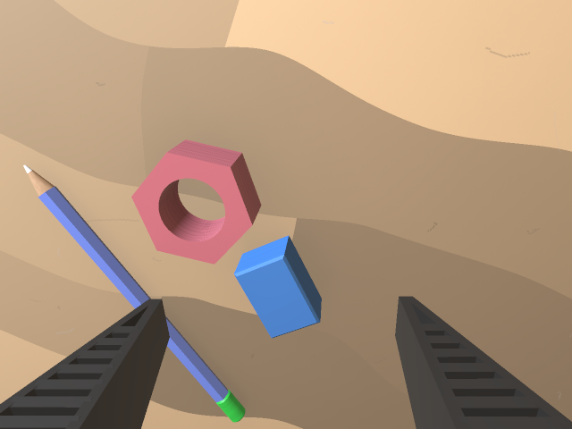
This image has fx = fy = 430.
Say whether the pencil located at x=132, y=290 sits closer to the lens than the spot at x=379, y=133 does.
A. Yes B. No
B. No

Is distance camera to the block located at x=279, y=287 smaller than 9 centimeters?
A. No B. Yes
A. No

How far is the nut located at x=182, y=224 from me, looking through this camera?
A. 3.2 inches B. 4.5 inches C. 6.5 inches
C. 6.5 inches

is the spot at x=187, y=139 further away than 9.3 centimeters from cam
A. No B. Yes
B. Yes

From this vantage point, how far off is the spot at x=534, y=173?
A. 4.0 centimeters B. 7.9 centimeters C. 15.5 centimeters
C. 15.5 centimeters

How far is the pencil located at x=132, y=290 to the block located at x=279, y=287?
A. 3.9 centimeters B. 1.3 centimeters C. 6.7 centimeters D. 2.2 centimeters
C. 6.7 centimeters

